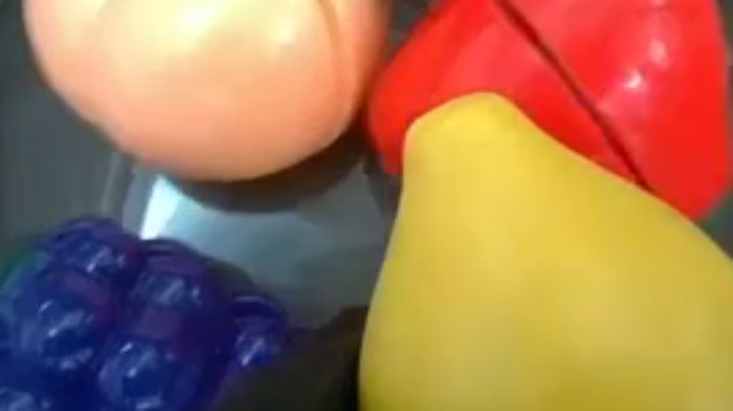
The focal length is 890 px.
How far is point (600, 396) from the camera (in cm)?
7.5
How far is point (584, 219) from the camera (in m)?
0.081
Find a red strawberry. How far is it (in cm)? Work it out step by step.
Location: (573, 44)
Edge pixels: (422, 22), (729, 68)
Span in pixels = √((729 − 422)² + (68 − 22)²) = 310 px
Actual span ≈ 4.8 cm
Depth = focal length × actual span ÷ span in pixels = 890 × 4.8 ÷ 310 = 13.8 cm
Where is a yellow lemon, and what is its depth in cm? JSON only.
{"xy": [576, 398], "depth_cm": 7.5}
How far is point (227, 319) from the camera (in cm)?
12.8
